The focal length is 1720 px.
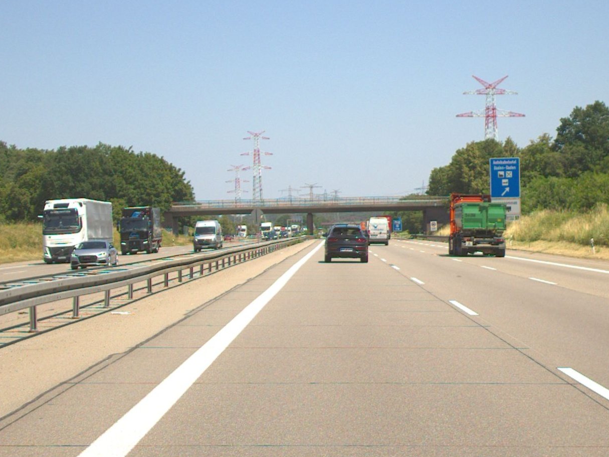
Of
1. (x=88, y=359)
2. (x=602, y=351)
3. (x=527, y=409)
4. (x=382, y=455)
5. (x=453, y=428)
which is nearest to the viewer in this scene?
(x=382, y=455)

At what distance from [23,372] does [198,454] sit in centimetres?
701

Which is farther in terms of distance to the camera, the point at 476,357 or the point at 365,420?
the point at 476,357

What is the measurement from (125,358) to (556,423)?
734 cm

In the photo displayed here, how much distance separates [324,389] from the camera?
15968 millimetres

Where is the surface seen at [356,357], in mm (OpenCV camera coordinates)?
(598, 1482, 19883)

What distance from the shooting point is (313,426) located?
13205 millimetres

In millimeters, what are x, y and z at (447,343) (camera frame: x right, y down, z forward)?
(1872, 1501, 22489)

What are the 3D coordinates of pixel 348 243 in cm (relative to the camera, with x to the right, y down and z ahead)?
(194, 68, 7643)

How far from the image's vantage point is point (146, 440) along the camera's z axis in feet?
40.2

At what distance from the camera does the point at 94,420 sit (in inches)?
531

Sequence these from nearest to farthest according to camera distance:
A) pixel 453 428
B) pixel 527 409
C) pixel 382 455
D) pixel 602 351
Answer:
pixel 382 455 → pixel 453 428 → pixel 527 409 → pixel 602 351

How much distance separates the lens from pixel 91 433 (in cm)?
1272

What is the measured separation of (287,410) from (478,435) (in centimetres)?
215

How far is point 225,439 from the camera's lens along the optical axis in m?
12.3

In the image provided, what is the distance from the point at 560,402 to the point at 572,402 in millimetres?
118

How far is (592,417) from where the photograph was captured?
13.8 meters

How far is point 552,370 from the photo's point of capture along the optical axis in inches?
721

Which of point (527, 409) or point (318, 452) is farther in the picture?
point (527, 409)

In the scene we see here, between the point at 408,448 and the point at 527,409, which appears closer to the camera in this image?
the point at 408,448

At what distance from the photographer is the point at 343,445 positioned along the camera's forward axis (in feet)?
39.2

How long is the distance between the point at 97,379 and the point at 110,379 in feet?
0.41

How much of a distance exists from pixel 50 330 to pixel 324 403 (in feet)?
37.2
